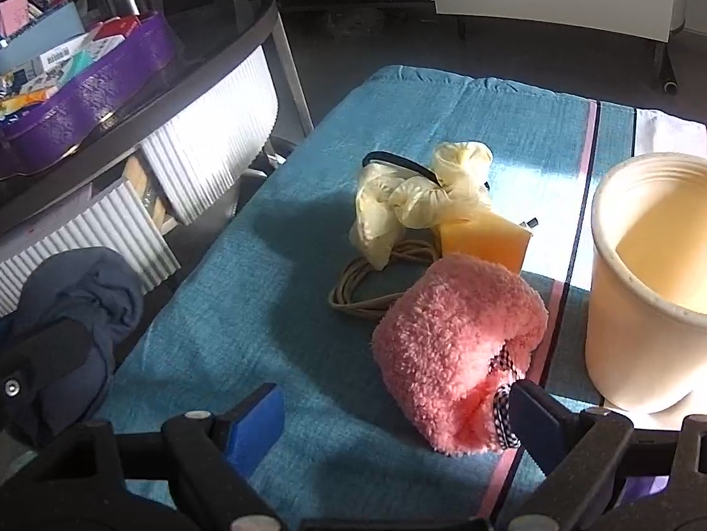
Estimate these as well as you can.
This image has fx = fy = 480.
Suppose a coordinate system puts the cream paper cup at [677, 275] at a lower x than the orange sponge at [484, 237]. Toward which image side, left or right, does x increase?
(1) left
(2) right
(1)
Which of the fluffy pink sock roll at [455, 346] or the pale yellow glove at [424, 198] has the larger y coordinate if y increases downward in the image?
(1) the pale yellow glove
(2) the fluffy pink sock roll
(2)
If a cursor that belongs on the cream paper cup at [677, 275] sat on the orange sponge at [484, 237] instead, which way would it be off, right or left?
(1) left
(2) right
(1)
